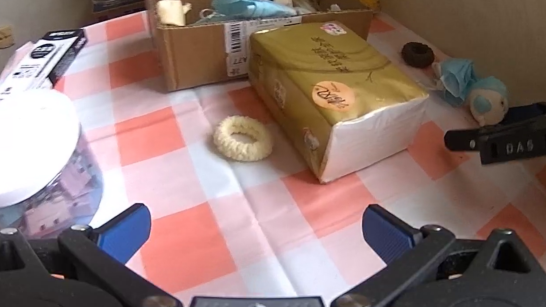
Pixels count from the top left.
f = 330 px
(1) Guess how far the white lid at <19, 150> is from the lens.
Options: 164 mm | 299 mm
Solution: 164 mm
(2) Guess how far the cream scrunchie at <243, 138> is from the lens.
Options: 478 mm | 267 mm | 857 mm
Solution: 267 mm
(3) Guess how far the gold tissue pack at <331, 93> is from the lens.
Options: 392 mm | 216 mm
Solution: 216 mm
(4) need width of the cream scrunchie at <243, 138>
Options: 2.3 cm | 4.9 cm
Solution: 4.9 cm
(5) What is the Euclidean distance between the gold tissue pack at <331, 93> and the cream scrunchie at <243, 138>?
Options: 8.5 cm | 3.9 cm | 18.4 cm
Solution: 8.5 cm
